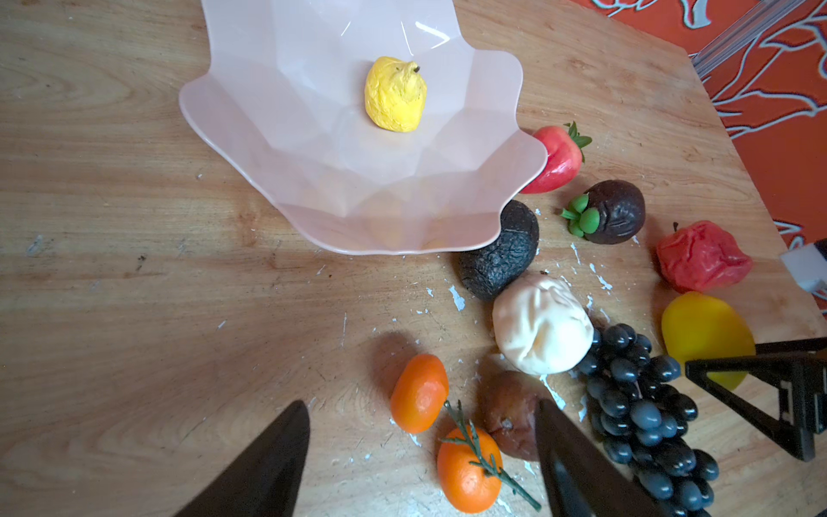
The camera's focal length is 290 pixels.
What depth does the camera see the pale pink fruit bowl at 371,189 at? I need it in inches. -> roughly 9.3 in
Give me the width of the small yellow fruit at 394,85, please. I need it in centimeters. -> roughly 5.1 cm
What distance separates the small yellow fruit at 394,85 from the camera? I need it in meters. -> roughly 0.232 m
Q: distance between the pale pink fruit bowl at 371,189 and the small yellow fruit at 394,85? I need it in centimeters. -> roughly 8.0 cm
